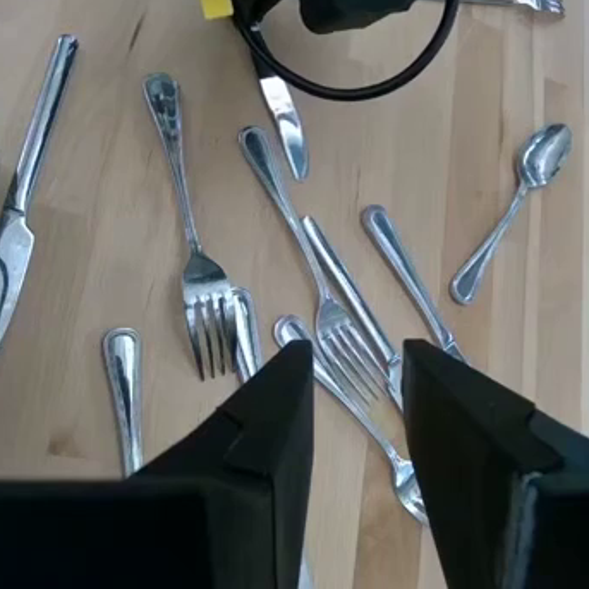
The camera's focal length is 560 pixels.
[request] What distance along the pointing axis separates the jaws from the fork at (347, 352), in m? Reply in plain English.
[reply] The axial distance from the jaws to the fork at (347, 352) is 0.228m.
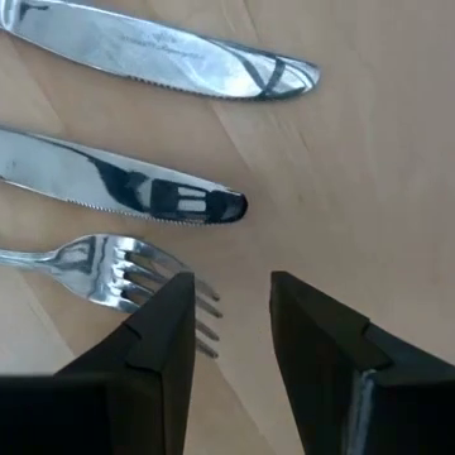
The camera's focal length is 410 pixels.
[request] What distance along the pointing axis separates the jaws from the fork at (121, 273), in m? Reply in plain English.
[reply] The axial distance from the jaws to the fork at (121, 273) is 0.038m.
